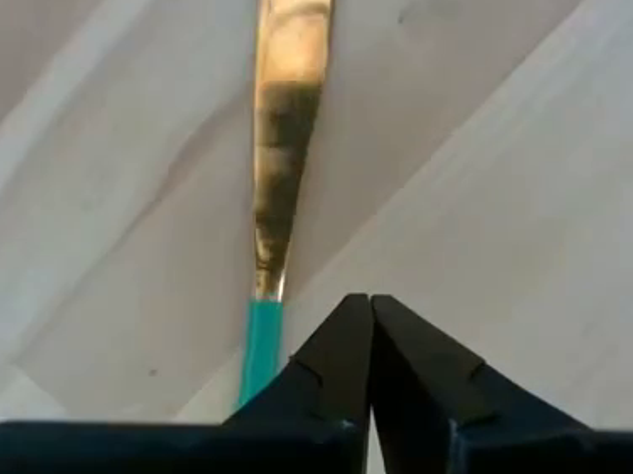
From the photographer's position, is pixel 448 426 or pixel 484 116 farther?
pixel 484 116

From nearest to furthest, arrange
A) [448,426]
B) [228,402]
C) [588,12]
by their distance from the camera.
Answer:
[448,426] → [588,12] → [228,402]

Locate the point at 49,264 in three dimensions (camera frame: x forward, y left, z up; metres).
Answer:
(0.155, 0.077, -0.008)

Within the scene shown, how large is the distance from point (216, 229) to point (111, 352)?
0.162 ft

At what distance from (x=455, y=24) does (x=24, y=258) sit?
0.136 m

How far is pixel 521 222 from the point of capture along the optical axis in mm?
151

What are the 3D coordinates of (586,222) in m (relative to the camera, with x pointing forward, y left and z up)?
(0.151, -0.074, 0.004)

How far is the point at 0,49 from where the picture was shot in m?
0.144

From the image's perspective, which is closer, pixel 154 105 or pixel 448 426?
pixel 448 426

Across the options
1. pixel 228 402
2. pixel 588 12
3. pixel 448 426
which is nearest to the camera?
pixel 448 426

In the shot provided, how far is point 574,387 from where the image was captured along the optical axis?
0.161m

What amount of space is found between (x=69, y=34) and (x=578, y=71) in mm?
135

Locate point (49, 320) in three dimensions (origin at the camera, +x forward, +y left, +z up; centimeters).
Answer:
(15.8, 7.9, -2.4)

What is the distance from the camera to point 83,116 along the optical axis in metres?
0.147

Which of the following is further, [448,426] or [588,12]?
[588,12]

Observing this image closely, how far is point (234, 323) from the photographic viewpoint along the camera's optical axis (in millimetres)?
158

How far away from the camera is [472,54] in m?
0.143

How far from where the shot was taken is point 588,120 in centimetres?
14.6

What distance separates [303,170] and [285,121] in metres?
0.014

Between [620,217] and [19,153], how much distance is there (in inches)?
6.59

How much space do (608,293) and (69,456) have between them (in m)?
0.155

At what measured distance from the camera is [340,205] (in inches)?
5.94

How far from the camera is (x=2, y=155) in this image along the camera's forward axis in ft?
0.489
